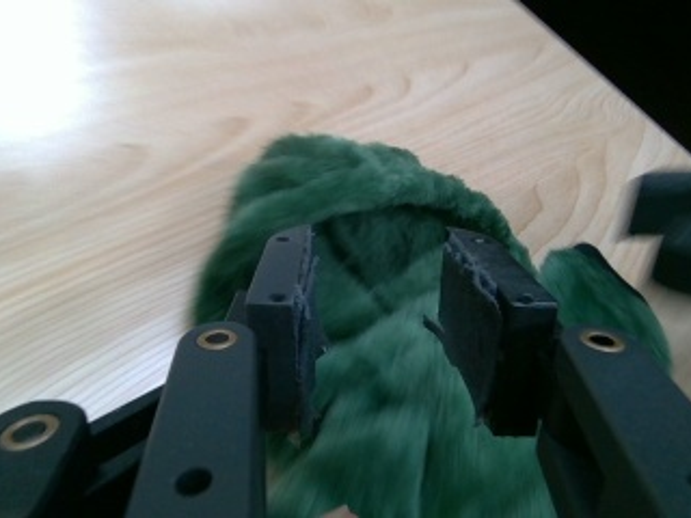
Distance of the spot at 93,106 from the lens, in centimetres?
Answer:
18.2 centimetres
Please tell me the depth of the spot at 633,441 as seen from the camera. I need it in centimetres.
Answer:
5.3 centimetres
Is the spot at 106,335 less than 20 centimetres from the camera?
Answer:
yes
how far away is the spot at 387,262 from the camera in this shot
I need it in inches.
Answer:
7.0 inches
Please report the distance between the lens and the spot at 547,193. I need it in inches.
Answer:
10.7 inches
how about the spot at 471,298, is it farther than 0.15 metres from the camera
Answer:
no
